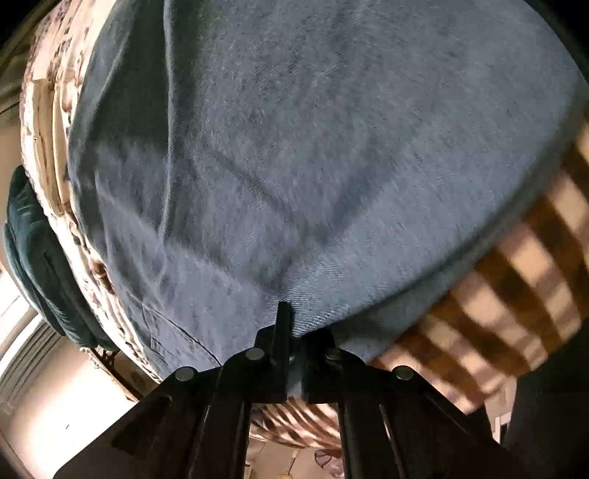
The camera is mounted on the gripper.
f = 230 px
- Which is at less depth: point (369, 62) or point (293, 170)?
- Point (369, 62)
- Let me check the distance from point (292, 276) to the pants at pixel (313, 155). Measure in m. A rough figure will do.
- 0.06 m
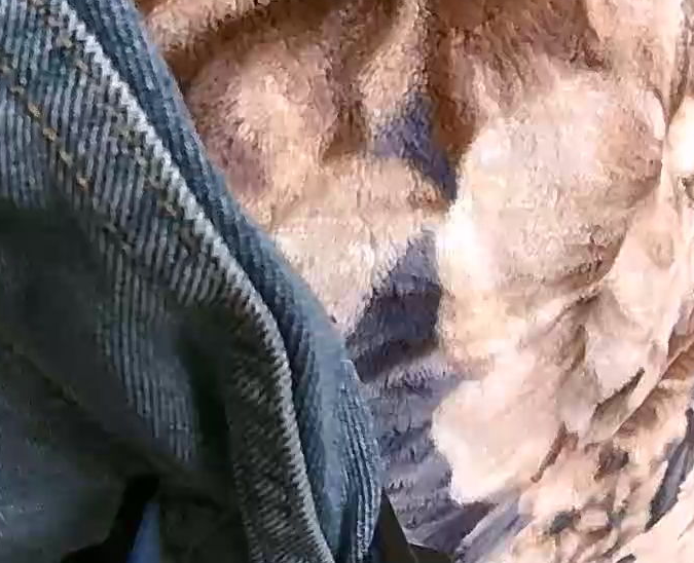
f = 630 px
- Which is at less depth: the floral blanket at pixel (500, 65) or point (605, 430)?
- The floral blanket at pixel (500, 65)
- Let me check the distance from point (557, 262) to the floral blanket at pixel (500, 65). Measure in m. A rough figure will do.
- 0.06 m
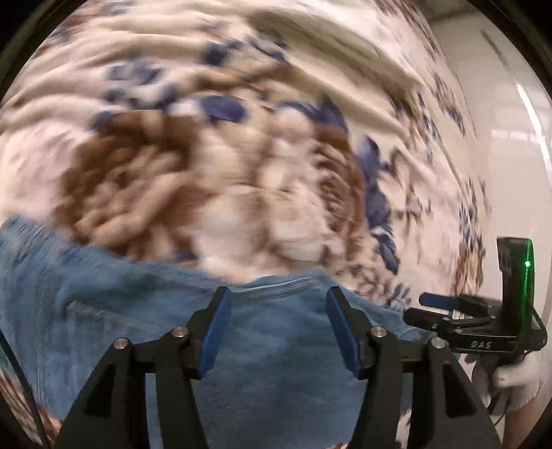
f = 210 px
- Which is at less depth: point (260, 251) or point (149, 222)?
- Point (149, 222)
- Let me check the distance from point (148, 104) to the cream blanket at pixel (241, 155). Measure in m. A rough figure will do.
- 0.12 m
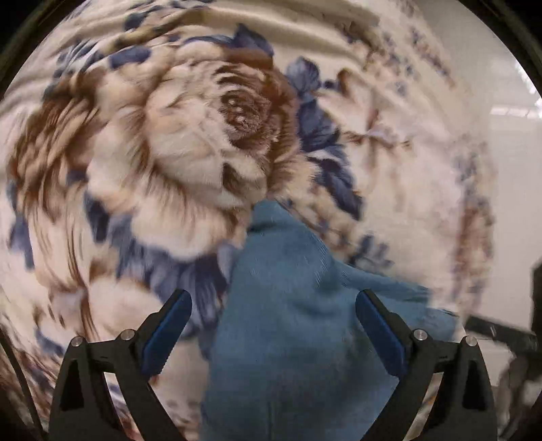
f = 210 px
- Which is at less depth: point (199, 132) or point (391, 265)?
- Point (199, 132)
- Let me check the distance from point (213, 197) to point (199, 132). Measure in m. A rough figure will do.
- 0.06 m
